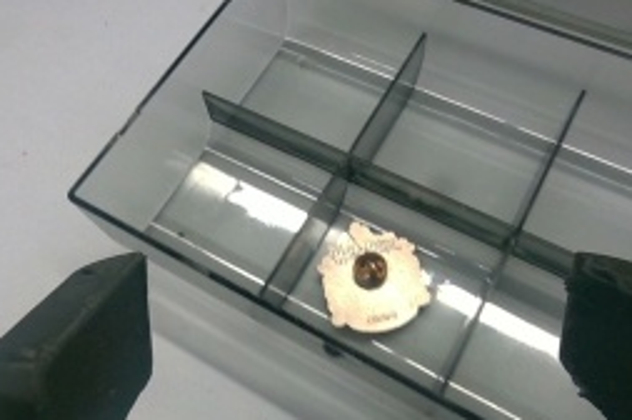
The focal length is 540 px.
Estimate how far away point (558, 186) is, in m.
0.194
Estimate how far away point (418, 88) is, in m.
0.215
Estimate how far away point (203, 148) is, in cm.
21.2
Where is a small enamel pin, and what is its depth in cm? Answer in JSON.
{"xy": [375, 286], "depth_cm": 18.2}
